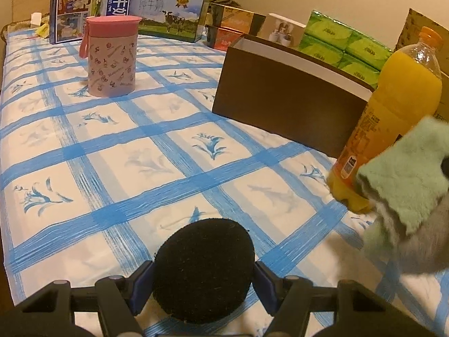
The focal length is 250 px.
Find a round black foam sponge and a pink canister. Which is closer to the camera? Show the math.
Round black foam sponge: at (204, 264), depth ~ 13.8 cm
Pink canister: at (110, 40), depth ~ 31.2 cm
Compare the depths: 13.8 < 31.2
Answer: round black foam sponge
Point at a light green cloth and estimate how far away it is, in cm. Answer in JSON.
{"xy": [412, 215], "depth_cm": 14.4}
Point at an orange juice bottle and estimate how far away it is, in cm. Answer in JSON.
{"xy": [409, 90], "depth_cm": 19.7}
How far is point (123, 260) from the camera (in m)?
0.196
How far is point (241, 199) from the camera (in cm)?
27.5
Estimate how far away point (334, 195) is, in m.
0.327
